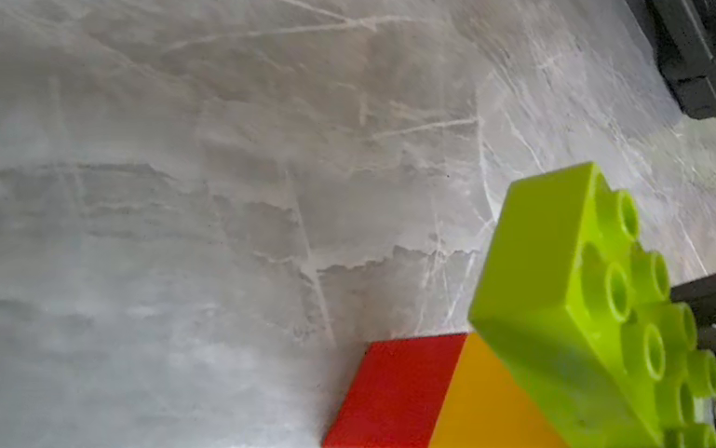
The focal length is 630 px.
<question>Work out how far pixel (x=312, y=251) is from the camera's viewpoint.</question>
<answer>~0.190 meters</answer>
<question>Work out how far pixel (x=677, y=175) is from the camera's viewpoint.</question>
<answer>~0.423 meters</answer>
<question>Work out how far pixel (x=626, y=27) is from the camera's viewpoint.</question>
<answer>~0.394 meters</answer>
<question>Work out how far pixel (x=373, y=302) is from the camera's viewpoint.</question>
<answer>~0.203 meters</answer>
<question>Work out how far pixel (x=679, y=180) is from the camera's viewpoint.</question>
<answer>~0.425 meters</answer>
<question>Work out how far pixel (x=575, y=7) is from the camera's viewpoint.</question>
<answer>~0.339 meters</answer>
